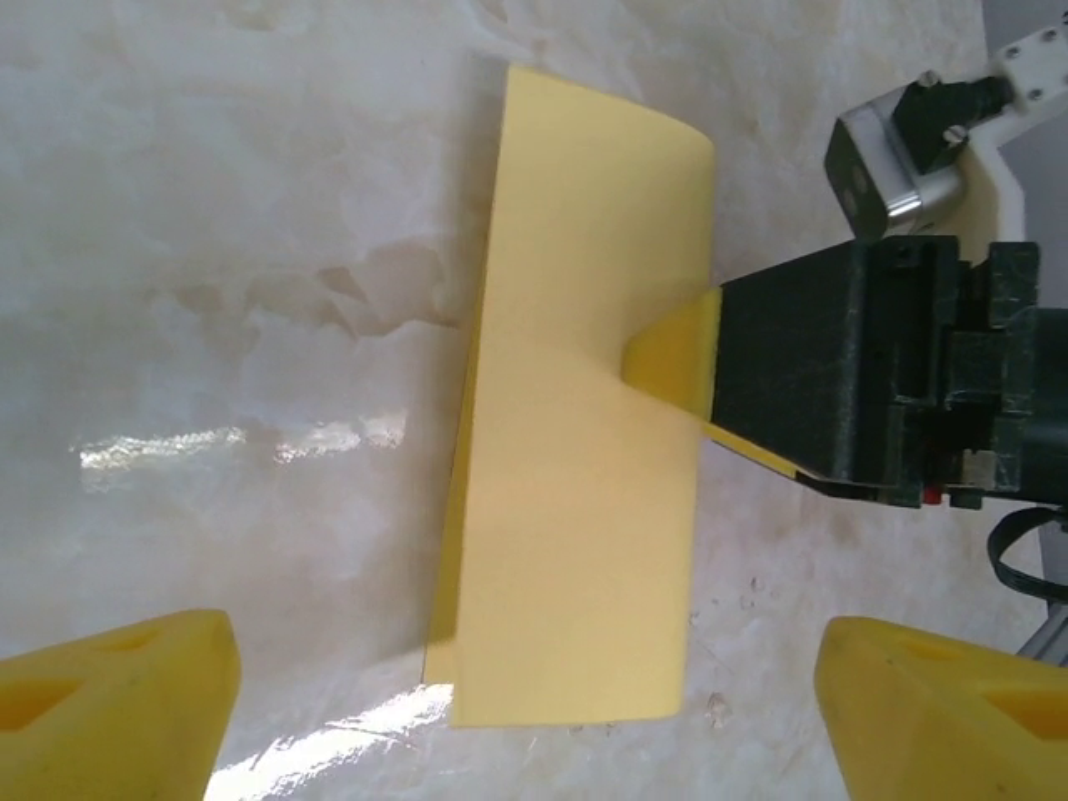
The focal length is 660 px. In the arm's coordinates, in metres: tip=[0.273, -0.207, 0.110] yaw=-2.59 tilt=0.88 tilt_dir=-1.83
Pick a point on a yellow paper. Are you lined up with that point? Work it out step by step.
Yellow paper: at (569, 533)
Going straight down, the gripper lands at: (277, 569)
Error right in the image: about 0.069 m
Error up in the image: about 0.008 m
Image right, in the arm's axes = (cos(yaw), sin(yaw)) = (cos(-2.59), sin(-2.59)) = (-0.852, -0.524)
Image up, in the arm's axes = (-sin(yaw), cos(yaw)) = (0.524, -0.852)
Move = error right * image right + error up * image up = 0.069 * (-0.852, -0.524) + 0.008 * (0.524, -0.852) = (-0.055, -0.043) m
Target = tip + move = (0.273, -0.207) + (-0.055, -0.043) = (0.218, -0.250) m
Distance to move = sqrt((-0.055)^2 + (-0.043)^2) = 0.070 m
Lined up (within 0.02 m)? 0.070 >= 0.02, so no
